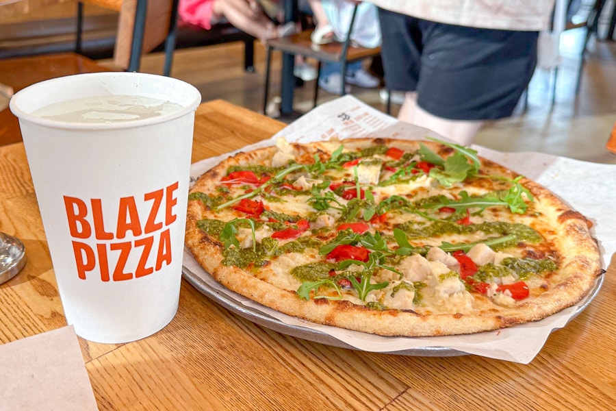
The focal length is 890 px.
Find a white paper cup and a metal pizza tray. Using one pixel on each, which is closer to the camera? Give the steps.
White paper cup: at (113, 202), depth: about 44.2 cm
Metal pizza tray: at (322, 335), depth: about 49.0 cm
Compare the depths: 44.2 < 49.0
Closer: white paper cup
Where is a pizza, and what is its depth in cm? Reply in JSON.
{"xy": [391, 237], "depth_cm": 61.2}
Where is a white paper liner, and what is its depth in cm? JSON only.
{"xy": [536, 167], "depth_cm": 76.5}
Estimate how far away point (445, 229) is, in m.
0.633
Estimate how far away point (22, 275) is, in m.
0.552
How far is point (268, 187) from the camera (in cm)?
67.6
